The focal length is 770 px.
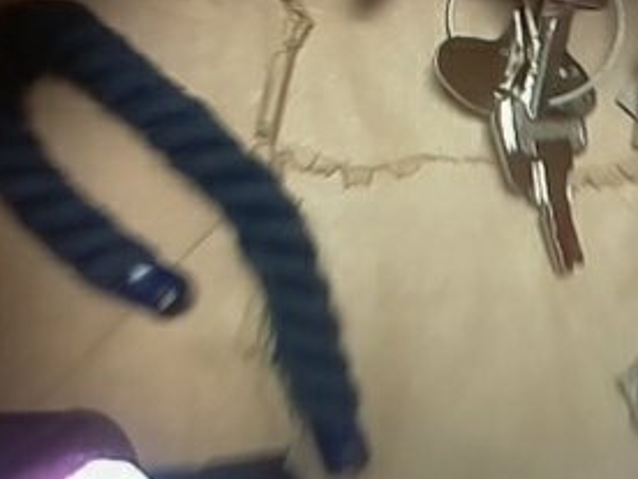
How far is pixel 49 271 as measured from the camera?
212 millimetres

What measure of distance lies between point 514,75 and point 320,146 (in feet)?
0.191

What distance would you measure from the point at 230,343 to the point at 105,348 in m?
0.033

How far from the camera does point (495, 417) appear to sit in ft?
0.680

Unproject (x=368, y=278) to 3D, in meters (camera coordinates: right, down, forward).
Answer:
(0.013, 0.011, 0.212)

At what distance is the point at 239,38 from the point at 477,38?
0.067 meters

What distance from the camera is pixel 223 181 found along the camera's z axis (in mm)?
204

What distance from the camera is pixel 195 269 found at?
0.686ft

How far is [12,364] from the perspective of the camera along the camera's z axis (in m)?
0.211

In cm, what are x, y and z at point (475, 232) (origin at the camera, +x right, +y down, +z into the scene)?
(4.3, -0.2, 21.1)

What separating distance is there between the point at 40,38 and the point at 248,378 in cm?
10.8

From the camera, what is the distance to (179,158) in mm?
208

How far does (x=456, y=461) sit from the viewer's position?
0.207 meters

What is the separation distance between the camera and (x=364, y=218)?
21.3 cm

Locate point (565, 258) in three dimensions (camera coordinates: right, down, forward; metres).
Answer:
(0.068, 0.006, 0.208)

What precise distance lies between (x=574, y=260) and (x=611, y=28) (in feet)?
0.223

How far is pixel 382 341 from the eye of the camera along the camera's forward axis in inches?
8.28

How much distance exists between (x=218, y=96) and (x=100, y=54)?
3.3cm
